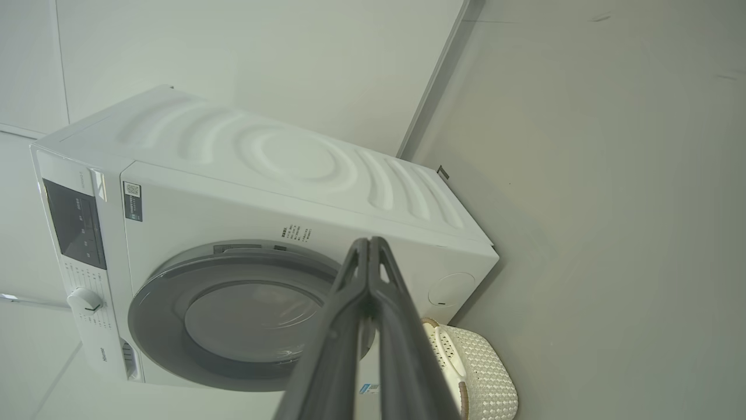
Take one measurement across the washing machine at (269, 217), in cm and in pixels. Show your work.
Physical size ≈ 78.4 cm
Opposite edges: (68, 301), (406, 161)
Size in pixels = √((406 − 68)² + (301 − 161)²) = 366 px
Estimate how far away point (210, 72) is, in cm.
88.7
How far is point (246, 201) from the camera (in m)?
0.434
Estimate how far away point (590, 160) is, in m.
0.499
